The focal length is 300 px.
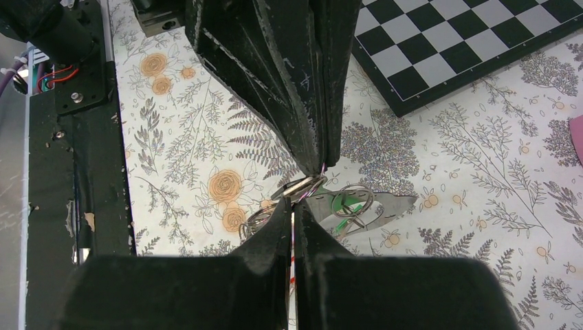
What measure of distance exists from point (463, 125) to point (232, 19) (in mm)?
310

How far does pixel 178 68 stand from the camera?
40.7cm

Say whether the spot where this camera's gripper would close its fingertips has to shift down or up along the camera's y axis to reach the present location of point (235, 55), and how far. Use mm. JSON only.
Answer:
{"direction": "up", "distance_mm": 64}

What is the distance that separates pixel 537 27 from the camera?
34.8 cm

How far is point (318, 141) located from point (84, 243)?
337mm

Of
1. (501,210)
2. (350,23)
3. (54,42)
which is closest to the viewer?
(350,23)

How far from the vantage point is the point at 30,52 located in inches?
17.60

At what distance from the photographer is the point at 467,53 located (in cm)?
34.5

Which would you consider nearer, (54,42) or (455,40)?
(455,40)

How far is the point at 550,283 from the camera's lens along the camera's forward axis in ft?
0.91

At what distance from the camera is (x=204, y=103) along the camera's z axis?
38.4 centimetres

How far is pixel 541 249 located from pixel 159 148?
43.0cm

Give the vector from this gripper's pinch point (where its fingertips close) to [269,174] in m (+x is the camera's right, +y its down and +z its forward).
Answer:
(-0.028, -0.011, 0.193)

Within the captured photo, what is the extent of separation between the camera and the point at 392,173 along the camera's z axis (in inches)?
12.90

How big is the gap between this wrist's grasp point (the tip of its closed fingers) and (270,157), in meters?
0.20

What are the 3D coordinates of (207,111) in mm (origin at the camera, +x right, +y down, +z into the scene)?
(-110, -73, 379)

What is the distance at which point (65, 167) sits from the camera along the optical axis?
367 mm

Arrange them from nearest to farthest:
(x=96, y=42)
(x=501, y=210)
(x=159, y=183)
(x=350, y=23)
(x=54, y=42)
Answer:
(x=350, y=23) → (x=501, y=210) → (x=159, y=183) → (x=54, y=42) → (x=96, y=42)

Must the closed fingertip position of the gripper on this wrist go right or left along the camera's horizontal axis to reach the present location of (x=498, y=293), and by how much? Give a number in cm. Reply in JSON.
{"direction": "right", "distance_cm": 2.3}

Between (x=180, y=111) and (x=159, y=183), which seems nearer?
(x=159, y=183)

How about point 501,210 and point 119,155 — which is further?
point 119,155

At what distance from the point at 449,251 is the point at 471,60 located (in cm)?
22.0

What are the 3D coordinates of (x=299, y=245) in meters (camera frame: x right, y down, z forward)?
(0.002, 0.023, 0.089)

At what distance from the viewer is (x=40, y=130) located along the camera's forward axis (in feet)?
1.28

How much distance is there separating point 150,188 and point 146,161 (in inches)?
1.43

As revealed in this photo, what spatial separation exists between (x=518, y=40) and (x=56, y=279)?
59.0 centimetres

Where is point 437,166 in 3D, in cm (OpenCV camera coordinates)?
(15.7, -0.3, 32.5)
